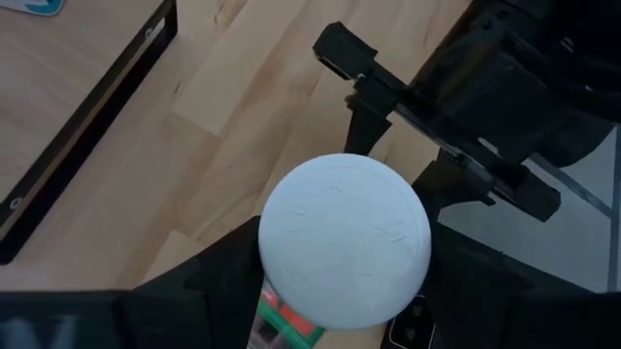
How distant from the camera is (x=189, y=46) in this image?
262 millimetres

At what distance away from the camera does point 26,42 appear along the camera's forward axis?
0.18m

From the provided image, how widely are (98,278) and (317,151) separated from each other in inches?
7.45

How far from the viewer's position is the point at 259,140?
267 millimetres

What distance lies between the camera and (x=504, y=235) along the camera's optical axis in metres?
1.38

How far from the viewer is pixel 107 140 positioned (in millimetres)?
225

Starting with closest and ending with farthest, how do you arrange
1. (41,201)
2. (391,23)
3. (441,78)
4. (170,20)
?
(441,78), (41,201), (170,20), (391,23)

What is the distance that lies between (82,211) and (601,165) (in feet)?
7.79

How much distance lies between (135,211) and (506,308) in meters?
0.23

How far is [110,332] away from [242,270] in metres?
0.04

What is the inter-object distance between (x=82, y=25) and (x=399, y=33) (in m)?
0.30

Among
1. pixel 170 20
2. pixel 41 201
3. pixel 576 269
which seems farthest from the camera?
pixel 576 269

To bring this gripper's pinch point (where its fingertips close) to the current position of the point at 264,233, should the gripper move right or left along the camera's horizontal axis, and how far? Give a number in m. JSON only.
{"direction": "left", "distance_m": 0.024}

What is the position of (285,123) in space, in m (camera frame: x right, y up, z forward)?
(-0.024, 0.048, 0.279)

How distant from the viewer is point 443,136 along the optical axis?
197 millimetres

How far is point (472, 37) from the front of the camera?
0.553 feet

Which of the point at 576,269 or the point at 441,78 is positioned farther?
the point at 576,269

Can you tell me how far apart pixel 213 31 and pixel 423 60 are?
0.23 m

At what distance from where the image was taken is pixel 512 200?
0.20m

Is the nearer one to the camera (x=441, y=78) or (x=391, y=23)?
(x=441, y=78)

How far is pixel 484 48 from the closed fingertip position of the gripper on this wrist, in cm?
10.9

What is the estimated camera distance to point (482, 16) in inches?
6.73

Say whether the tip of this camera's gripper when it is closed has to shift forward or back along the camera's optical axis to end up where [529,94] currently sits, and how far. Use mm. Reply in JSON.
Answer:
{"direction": "forward", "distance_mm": 20}

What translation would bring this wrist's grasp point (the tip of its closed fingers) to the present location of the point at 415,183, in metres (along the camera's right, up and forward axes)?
(0.068, 0.014, 0.128)

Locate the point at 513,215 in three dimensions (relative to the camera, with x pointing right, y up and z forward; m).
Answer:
(0.922, -0.176, 1.429)

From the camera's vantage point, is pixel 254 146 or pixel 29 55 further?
pixel 254 146

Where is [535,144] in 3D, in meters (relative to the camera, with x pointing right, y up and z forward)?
(0.100, 0.015, 0.141)
